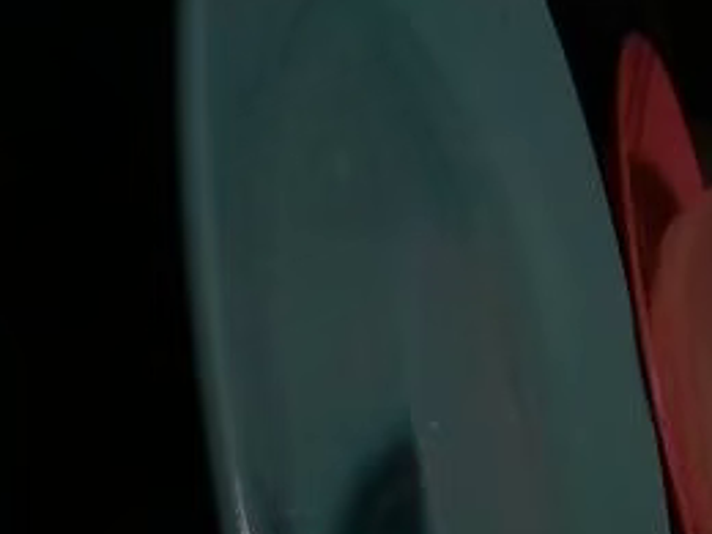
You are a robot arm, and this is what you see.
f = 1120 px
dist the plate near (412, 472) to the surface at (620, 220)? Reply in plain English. Taking depth into account, the plate near (412, 472) and the surface at (620, 220) are 13.8 centimetres apart.
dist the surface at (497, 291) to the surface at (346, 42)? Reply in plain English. Taking depth into account, the surface at (497, 291) and the surface at (346, 42) are 7.4 centimetres apart.
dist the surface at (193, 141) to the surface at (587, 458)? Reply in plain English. Taking depth into account, the surface at (193, 141) and the surface at (587, 458) are 18.7 centimetres apart.
